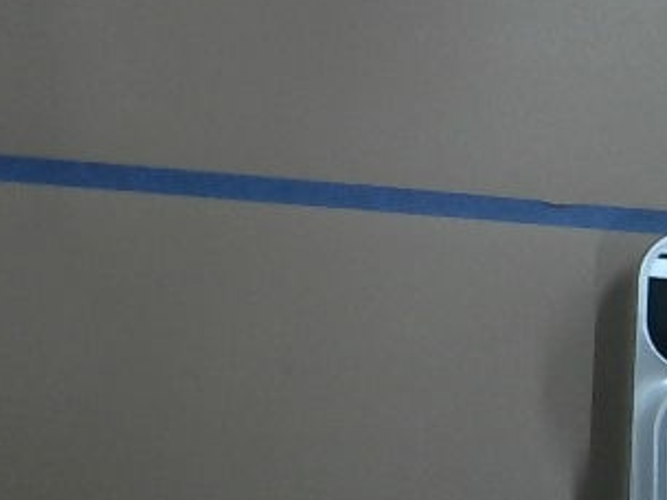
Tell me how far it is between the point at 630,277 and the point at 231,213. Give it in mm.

Approximately 159 mm.

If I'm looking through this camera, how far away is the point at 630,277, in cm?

Approximately 40.0 cm.

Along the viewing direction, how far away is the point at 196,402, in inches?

Approximately 14.9 in.

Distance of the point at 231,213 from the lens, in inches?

Approximately 15.2 in.

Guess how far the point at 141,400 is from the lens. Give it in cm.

Approximately 37.5 cm.

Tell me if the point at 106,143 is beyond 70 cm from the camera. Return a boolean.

False

